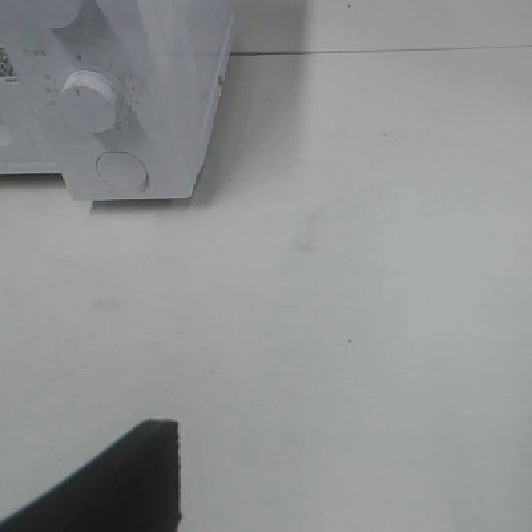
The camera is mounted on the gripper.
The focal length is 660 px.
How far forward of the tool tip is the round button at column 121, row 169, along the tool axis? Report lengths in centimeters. 40.0 centimeters
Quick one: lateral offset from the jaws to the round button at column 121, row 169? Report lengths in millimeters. Left 174 millimeters
